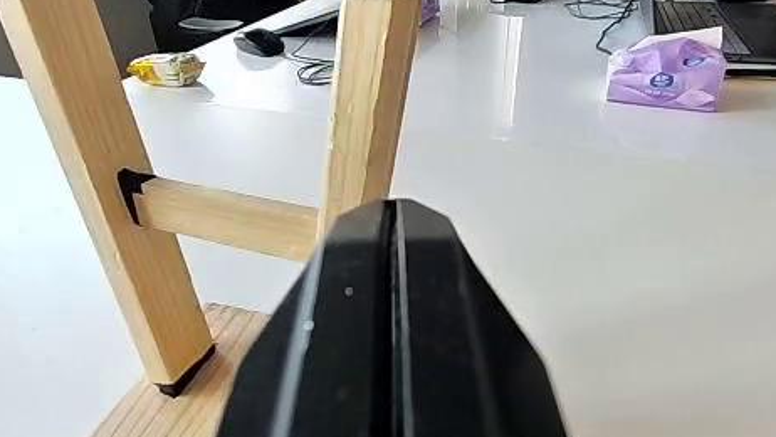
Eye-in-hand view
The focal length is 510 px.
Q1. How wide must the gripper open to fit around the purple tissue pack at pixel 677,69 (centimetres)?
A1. 8.3

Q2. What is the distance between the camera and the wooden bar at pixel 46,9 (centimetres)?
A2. 20.6

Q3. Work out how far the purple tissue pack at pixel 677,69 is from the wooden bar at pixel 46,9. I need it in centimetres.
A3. 60.4

